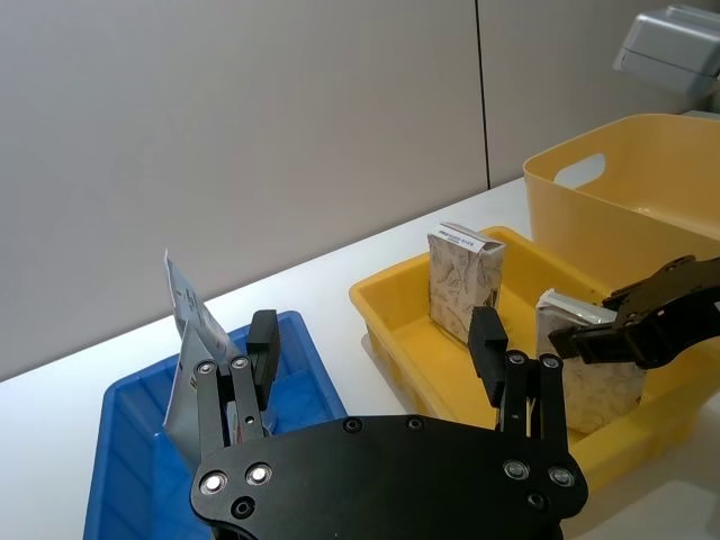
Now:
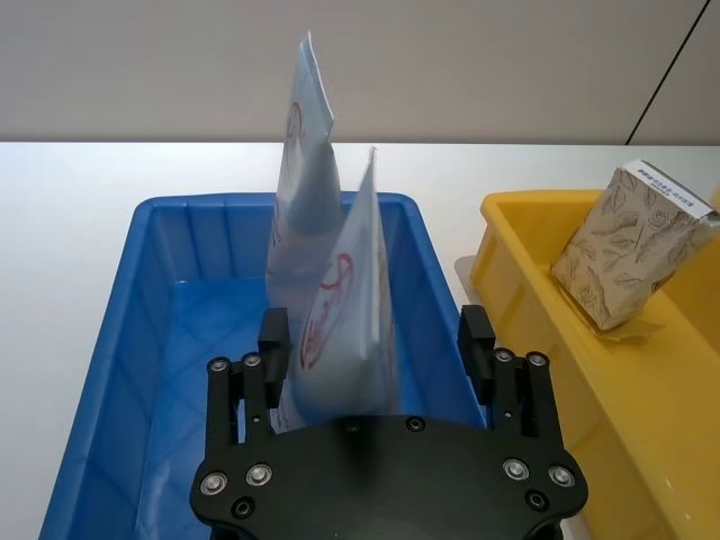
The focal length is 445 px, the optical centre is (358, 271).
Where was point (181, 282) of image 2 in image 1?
[156, 435]
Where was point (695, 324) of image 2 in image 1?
hidden
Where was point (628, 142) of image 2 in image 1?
[489, 186]
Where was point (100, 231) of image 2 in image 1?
[89, 419]
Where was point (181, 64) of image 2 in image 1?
[118, 274]
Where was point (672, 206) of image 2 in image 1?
[463, 249]
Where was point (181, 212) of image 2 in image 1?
[138, 384]
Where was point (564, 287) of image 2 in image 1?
[442, 326]
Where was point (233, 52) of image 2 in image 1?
[152, 251]
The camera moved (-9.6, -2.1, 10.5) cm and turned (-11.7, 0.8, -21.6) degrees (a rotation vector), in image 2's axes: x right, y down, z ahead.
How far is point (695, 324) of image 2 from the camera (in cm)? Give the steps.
Same point in image 1: hidden, so can't triangulate
Estimated depth ≈ 34.6 cm
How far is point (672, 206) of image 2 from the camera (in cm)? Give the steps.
Same point in image 1: (463, 249)
Lens distortion: small
Corrected for the turn = (463, 249) rotated by (11.7, -0.8, 21.6) degrees = (477, 199)
Disparity in x = 477 - 672 = -195 px
Pixels from centre = 477 - 358 = 119 px
Depth = (focal length · move right - pixels from centre · move ahead) / disparity = (445 · (-9.6) - 119 · 10.5) / (-195) = (-4272 - 1249.5) / (-195) = -5521.5 / (-195) = 28.3 cm
